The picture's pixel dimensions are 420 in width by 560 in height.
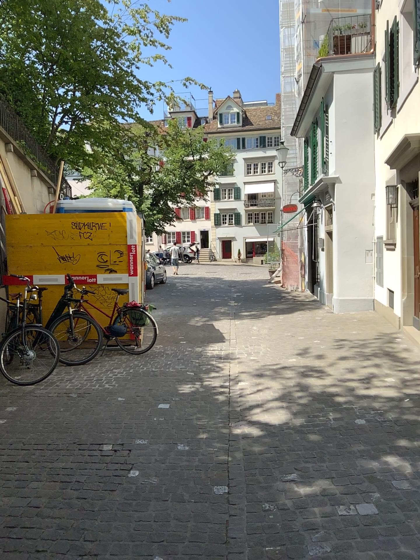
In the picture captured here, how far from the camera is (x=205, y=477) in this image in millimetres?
3191

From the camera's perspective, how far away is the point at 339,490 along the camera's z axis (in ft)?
9.50

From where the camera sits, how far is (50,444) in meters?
3.71

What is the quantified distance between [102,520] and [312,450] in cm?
159

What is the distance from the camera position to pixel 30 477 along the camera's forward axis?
3186 millimetres

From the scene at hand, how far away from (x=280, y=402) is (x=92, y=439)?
5.91ft

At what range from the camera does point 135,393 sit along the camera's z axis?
16.1 feet

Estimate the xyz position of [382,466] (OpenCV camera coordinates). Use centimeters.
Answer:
(116, 126, 316)

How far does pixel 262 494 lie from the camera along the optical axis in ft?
9.63

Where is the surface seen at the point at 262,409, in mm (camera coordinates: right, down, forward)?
(486, 1230, 4414)

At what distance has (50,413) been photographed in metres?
4.36

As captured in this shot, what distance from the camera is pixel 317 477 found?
10.1 feet

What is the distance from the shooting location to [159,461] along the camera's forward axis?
11.2 ft

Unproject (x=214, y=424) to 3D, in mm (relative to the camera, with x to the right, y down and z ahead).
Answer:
(31, 1282, 4117)
